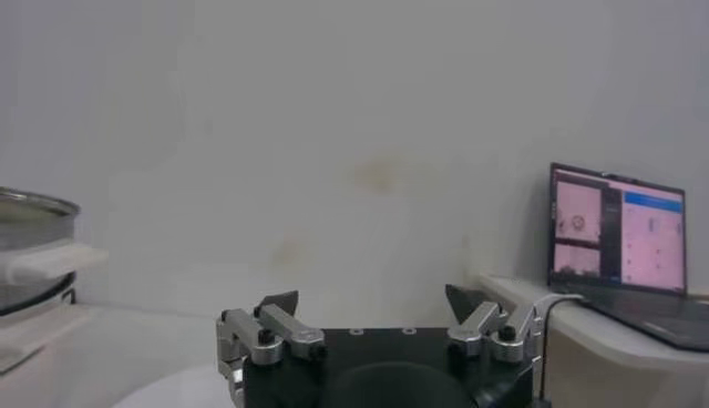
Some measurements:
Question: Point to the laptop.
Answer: <615, 240>

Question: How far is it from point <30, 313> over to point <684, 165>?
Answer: 1127mm

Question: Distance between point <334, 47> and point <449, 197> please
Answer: 361mm

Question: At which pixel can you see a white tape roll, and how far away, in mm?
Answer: Not in the image

